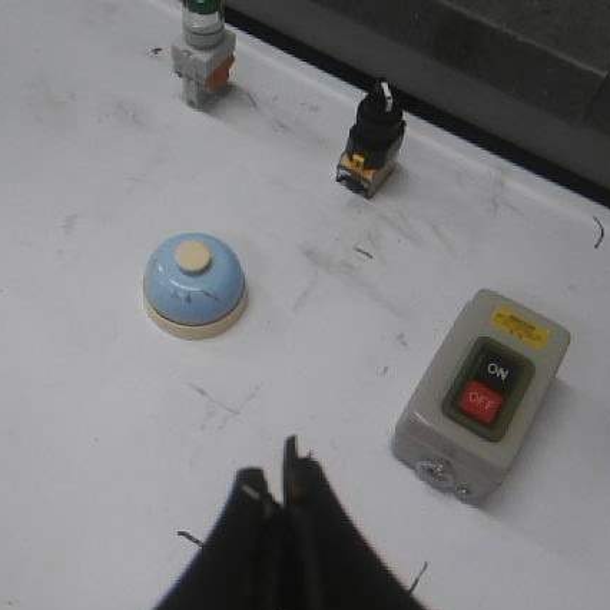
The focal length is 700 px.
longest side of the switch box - 4.3 inches
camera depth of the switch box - 13.6 inches
